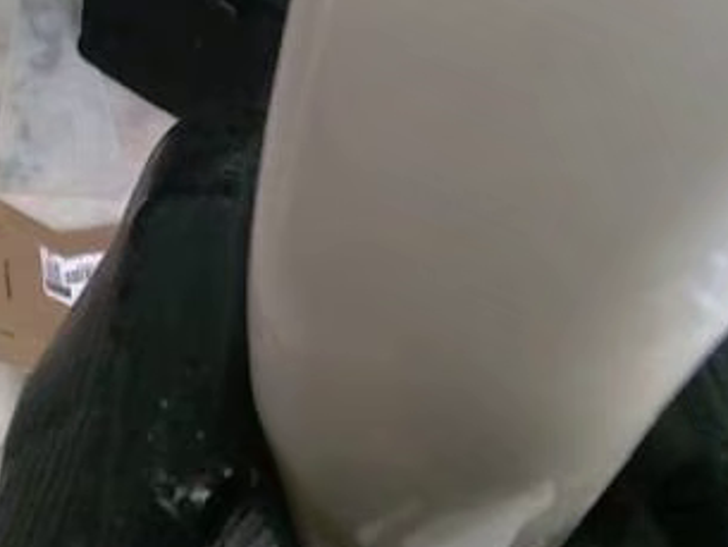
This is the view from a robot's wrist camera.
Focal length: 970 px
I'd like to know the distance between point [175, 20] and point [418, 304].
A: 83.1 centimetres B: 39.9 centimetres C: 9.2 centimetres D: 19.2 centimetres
A
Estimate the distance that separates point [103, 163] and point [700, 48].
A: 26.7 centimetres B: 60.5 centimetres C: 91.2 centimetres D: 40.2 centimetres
C
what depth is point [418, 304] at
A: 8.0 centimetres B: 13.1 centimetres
A
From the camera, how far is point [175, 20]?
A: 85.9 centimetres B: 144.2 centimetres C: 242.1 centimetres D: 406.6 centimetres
A
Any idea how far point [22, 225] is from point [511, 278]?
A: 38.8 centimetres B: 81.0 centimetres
B
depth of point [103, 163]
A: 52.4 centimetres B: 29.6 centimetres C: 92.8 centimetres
C
